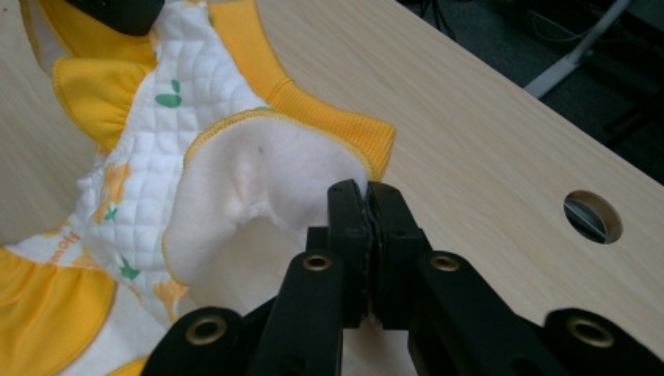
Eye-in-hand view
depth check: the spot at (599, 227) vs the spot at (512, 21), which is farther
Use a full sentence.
Of the spot at (599, 227) and the spot at (512, 21), the more distant from the viewpoint is the spot at (512, 21).
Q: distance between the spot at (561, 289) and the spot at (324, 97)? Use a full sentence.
As the crow flies, the spot at (561, 289) to the spot at (324, 97) is 25.0 centimeters.
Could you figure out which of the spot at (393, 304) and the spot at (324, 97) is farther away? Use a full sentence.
Depth comparison of the spot at (393, 304) and the spot at (324, 97): the farther is the spot at (324, 97).
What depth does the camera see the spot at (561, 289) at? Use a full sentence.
Relative to the camera, the spot at (561, 289) sits at a depth of 25.6 centimeters.
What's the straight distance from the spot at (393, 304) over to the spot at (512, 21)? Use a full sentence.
In the real scene, the spot at (393, 304) and the spot at (512, 21) are separated by 186.6 centimeters, point to point.
